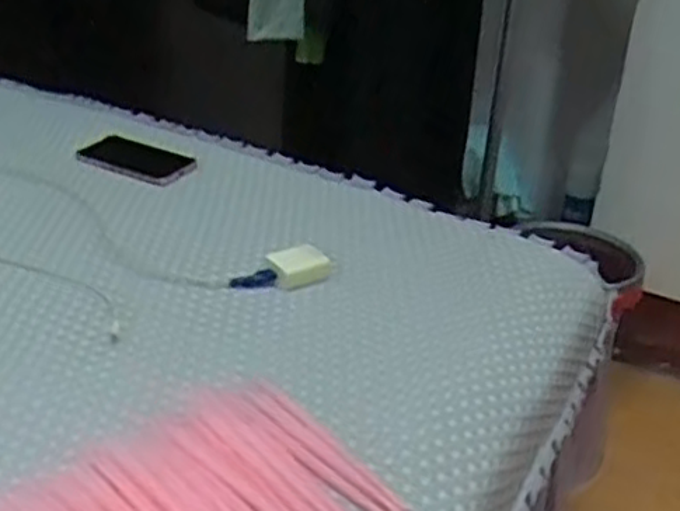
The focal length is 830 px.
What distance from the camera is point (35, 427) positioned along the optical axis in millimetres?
644

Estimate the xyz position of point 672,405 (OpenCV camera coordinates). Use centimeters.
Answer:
(63.6, 28.6, 156.1)

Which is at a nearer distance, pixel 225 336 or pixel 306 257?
pixel 225 336

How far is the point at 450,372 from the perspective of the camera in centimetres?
74.9

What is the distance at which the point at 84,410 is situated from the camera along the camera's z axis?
66.1 centimetres

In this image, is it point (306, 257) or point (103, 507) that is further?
point (306, 257)

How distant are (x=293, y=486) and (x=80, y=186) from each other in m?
0.572

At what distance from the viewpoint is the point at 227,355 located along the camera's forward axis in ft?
2.434

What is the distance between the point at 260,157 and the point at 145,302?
1.248 ft

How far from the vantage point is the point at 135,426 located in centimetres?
65.2

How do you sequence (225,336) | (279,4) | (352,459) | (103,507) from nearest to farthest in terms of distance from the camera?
(103,507), (352,459), (225,336), (279,4)

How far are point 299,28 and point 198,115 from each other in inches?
9.45

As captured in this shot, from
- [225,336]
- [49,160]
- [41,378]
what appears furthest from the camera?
[49,160]

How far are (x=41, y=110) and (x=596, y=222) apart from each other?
3.251 feet

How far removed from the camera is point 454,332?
80.2 cm

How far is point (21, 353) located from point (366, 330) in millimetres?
309

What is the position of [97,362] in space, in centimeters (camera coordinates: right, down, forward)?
(-20.8, 9.2, 71.8)

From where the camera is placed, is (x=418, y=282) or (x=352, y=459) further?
(x=418, y=282)

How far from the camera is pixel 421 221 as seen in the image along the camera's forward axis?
1023 millimetres

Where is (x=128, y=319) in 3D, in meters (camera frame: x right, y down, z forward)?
(-0.198, 0.060, 0.782)

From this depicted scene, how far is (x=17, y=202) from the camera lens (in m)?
0.957

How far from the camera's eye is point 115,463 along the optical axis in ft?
1.910

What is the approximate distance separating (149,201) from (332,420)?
438 mm
